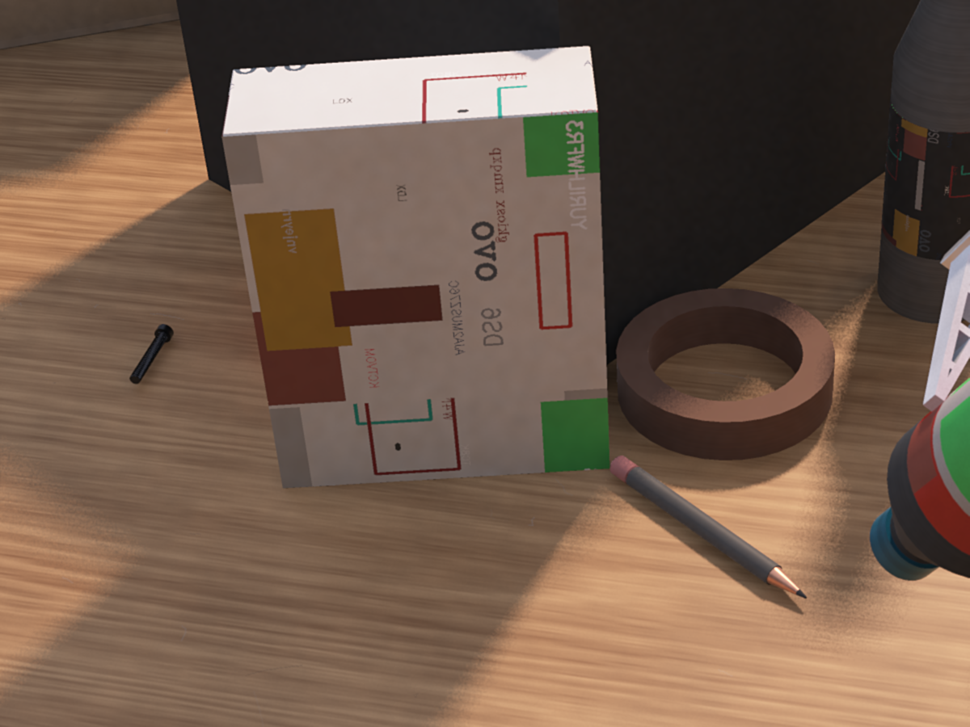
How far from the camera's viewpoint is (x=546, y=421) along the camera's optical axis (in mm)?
918

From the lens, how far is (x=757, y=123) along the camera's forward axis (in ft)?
3.31

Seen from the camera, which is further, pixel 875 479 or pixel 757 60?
pixel 757 60

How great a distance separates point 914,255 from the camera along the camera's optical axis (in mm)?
990

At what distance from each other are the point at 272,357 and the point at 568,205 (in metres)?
0.15

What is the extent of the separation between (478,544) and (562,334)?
105 mm

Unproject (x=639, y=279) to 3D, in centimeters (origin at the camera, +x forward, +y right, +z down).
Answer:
(99.0, 7.8, -4.2)

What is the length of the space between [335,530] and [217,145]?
0.31m

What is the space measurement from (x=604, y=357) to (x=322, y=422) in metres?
0.14

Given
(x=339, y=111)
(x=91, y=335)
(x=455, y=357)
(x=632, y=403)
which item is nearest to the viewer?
(x=339, y=111)

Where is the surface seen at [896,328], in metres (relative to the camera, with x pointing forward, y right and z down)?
(1.009, 0.212, -0.018)

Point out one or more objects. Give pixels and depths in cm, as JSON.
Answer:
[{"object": "bolt", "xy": [152, 351], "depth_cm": 102.4}, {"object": "pen", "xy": [703, 525], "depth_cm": 89.0}]

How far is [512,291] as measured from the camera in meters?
0.87

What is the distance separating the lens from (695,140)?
0.97 meters

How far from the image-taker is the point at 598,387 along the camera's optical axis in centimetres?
90.6

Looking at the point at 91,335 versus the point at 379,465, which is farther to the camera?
the point at 91,335

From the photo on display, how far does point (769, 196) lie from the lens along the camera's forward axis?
1.04 metres

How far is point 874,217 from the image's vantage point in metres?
1.09
